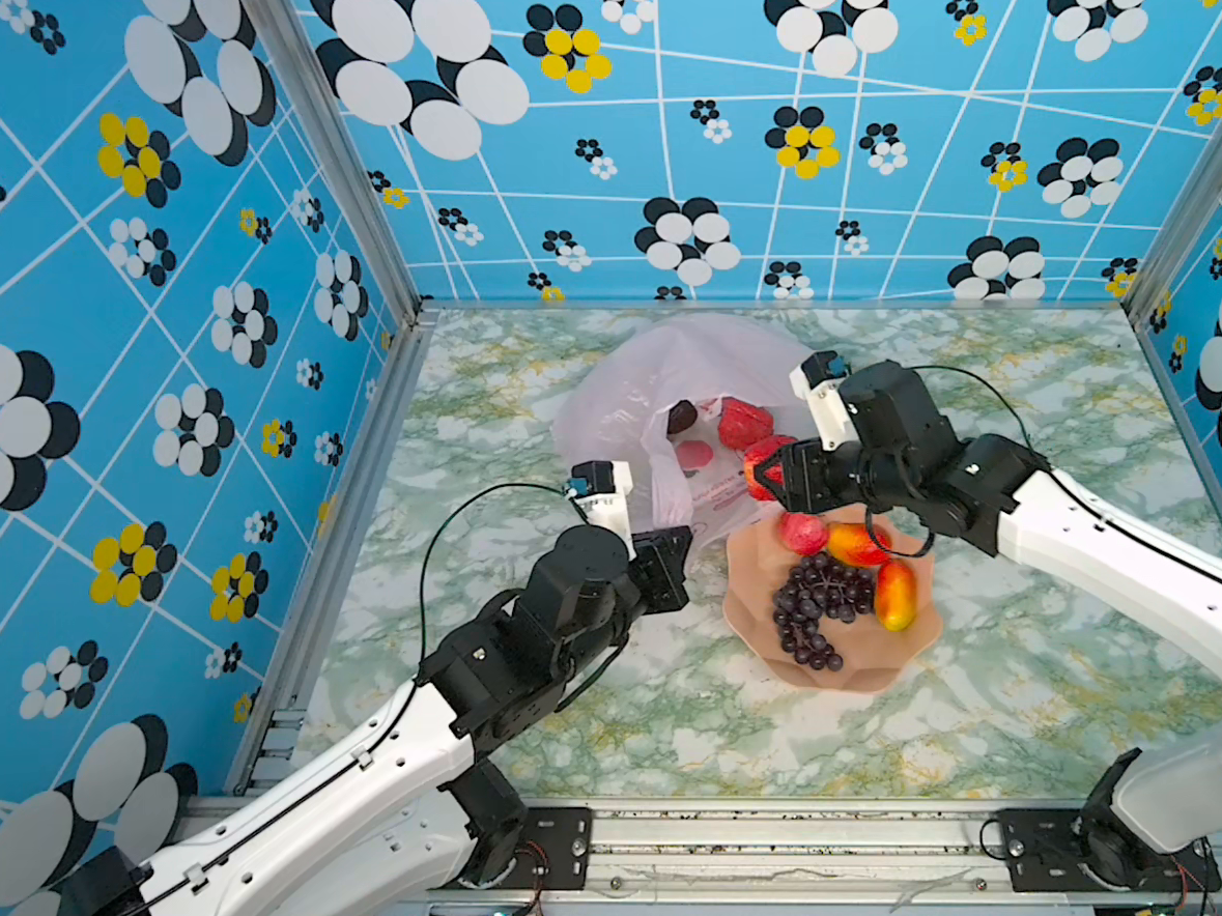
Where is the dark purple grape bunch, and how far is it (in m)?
(810, 595), 0.864 m
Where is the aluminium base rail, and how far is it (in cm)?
(771, 885), 73.6 cm
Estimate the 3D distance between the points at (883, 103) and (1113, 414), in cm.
54.9
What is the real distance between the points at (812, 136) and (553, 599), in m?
0.74
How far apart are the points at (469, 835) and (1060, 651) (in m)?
0.65
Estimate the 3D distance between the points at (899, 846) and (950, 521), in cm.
41.6
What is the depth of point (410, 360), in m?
1.19
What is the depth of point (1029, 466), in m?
0.57
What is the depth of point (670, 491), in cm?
76.8
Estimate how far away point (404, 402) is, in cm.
113.1
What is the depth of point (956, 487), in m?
0.57
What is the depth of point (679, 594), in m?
0.66
